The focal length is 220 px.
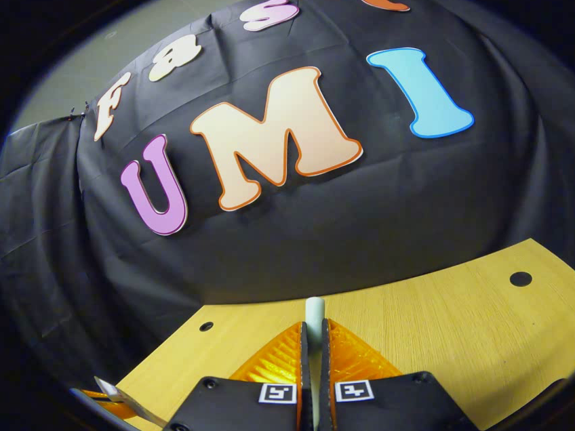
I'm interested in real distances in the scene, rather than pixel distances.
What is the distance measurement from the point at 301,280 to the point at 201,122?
1.835 feet

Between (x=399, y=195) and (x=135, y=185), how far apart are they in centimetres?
72.0

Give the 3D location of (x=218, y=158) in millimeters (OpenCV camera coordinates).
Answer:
(-179, -168, 525)

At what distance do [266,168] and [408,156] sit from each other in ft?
1.042

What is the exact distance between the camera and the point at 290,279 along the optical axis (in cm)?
56.3

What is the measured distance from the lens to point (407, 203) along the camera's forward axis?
16.56 inches

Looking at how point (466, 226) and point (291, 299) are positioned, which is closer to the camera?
point (466, 226)

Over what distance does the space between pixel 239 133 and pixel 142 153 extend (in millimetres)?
329

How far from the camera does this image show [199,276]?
624mm

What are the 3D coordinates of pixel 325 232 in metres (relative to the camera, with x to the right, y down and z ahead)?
(0.087, 0.045, 0.499)

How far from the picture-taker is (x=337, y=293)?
536 millimetres

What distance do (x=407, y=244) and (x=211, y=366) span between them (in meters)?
0.571

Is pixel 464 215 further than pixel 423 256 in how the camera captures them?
No

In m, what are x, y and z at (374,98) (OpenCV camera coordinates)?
(0.179, -0.297, 0.386)

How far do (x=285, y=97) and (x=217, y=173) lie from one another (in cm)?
27.2

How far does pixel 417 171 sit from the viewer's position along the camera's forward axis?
1.297 ft

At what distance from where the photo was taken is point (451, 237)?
1.326ft

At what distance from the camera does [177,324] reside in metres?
0.646

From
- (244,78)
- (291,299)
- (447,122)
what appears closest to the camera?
(447,122)

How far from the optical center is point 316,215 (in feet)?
1.619

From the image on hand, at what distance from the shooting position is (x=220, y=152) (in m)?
0.520

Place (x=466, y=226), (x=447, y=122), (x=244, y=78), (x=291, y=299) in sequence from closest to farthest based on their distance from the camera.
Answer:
(x=447, y=122), (x=466, y=226), (x=244, y=78), (x=291, y=299)

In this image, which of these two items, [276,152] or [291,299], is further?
[291,299]
